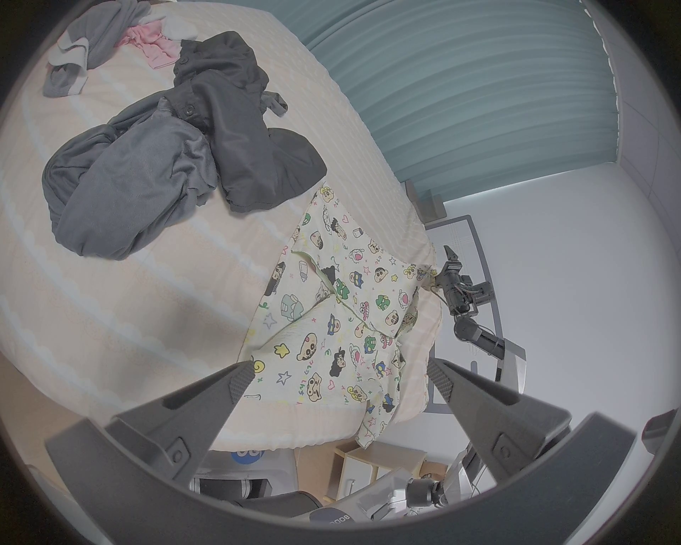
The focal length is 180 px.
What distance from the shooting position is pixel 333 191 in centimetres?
47.7

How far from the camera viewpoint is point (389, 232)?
78.6cm

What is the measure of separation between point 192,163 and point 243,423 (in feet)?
1.073

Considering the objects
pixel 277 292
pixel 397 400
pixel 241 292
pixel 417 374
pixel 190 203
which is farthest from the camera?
pixel 417 374

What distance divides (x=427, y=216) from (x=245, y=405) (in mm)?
1807

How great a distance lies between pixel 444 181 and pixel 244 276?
1.894 meters

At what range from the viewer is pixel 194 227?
0.625 feet

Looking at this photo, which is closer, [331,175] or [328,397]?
[328,397]

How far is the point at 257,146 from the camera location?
200mm

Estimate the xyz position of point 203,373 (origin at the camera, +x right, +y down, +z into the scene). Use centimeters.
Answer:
(-16.0, 11.8, 16.8)

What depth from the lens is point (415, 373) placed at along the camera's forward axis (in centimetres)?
69.9

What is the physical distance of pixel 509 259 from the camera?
99.6 centimetres

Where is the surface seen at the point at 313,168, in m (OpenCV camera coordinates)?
(-0.057, -0.223, 0.358)

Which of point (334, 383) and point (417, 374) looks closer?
point (334, 383)

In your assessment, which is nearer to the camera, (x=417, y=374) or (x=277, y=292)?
(x=277, y=292)

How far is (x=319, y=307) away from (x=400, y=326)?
1.143ft

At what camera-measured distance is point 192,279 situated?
0.181 metres

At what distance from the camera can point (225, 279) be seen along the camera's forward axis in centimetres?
21.7

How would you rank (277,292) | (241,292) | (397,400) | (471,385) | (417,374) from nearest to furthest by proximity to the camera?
(471,385), (241,292), (277,292), (397,400), (417,374)

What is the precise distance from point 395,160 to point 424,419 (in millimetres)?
1922

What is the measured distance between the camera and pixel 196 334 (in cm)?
17.4

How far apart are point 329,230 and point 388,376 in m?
0.421

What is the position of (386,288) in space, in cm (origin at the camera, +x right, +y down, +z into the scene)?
(14.5, 4.9, 56.6)
